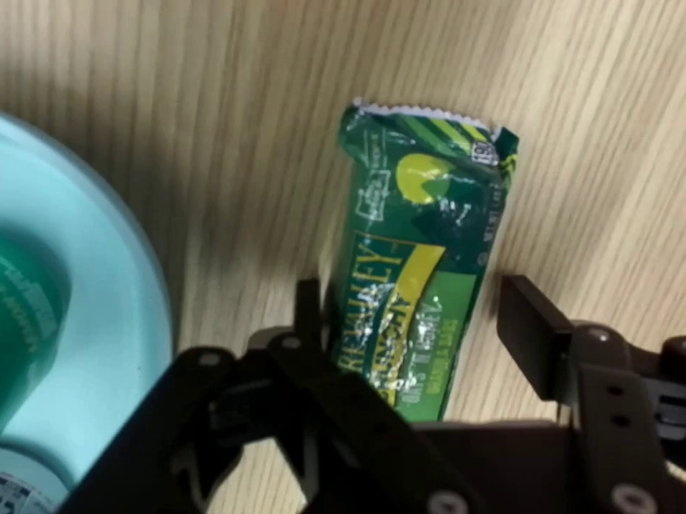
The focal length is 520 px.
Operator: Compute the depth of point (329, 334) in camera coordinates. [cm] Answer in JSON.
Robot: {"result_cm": 15.6}
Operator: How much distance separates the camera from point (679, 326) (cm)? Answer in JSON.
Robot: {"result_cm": 18.4}
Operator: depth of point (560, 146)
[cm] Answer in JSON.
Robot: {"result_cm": 15.7}
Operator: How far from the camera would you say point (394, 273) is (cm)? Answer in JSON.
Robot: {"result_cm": 14.2}
